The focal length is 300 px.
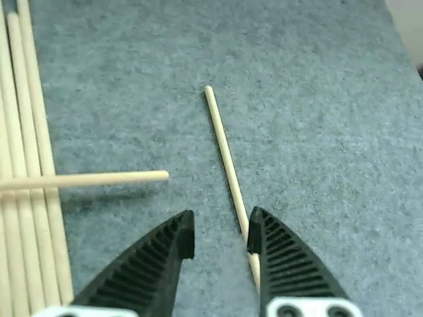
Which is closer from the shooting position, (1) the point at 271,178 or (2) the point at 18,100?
(2) the point at 18,100

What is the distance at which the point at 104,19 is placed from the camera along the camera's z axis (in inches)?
7.85

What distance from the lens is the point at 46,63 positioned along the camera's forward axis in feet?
0.563

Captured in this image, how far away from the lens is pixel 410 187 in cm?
28.2

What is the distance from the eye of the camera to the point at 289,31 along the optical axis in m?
0.283

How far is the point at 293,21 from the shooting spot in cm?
29.2

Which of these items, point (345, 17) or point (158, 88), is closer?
point (158, 88)

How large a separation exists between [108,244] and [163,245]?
0.065 meters

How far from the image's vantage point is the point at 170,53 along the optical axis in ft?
0.698

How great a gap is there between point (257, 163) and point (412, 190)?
0.558 ft

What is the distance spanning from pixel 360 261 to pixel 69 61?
0.241 m

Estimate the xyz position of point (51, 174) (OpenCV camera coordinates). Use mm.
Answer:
(-84, 8, 150)

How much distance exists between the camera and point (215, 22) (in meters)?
0.244

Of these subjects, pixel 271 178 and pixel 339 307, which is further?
pixel 271 178

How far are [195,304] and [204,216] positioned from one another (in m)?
0.048

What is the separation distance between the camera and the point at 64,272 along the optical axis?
14.0 centimetres

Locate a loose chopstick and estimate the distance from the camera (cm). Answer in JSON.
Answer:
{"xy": [224, 152], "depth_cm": 20.1}

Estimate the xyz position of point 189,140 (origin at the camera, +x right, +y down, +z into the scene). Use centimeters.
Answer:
(-2.0, -1.2, 19.5)
